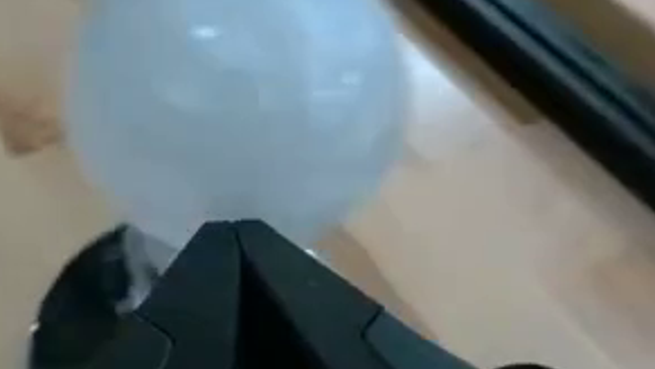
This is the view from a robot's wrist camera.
Looking at the spot at pixel (289, 307) and the spot at pixel (46, 253), the one further back is the spot at pixel (46, 253).
Of the spot at pixel (223, 239) and the spot at pixel (64, 7), the one in front from the camera's view is the spot at pixel (223, 239).
Looking through the camera, the spot at pixel (363, 158) is about 13.3 cm away.
The spot at pixel (172, 286) is at a depth of 8.2 cm.
In camera coordinates, the spot at pixel (383, 313) has a depth of 8.0 cm.
